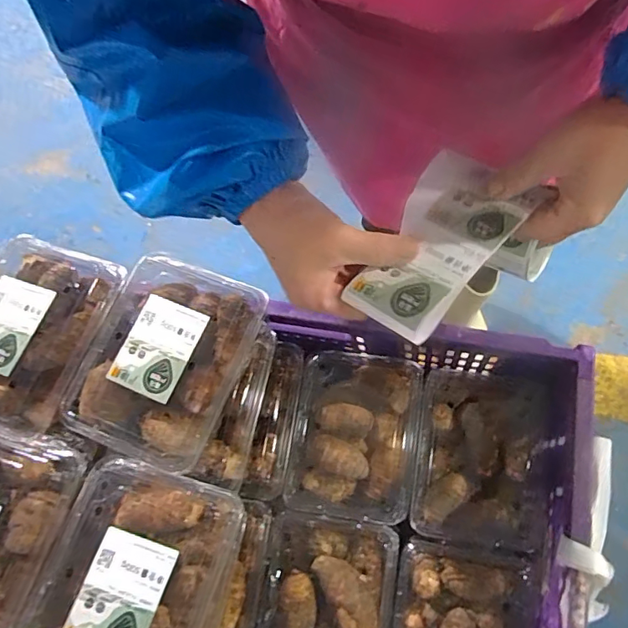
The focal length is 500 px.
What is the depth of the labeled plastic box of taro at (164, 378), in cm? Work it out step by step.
Edge pixels: (206, 270), (119, 453)
Real size ~ 17.9 cm
Apparent size = sqrt((206 - 119)**2 + (453 - 270)**2) = 203 px
Distance from the camera = focal length * real size / apparent size = 500 * 17.9 / 203 = 44.1 cm
